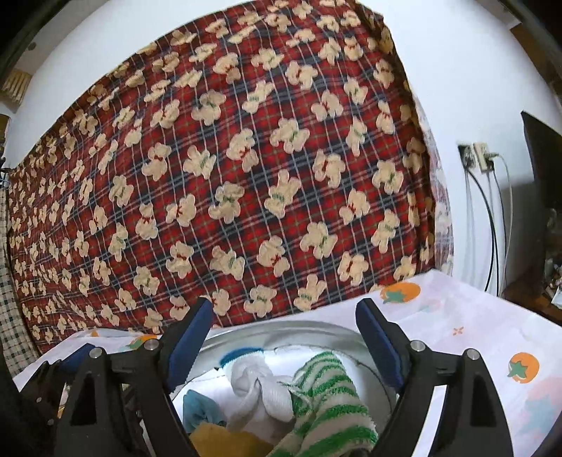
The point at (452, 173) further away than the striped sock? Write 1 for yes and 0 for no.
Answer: 1
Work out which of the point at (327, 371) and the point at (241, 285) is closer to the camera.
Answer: the point at (327, 371)
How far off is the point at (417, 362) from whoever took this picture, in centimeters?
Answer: 6.0 centimetres
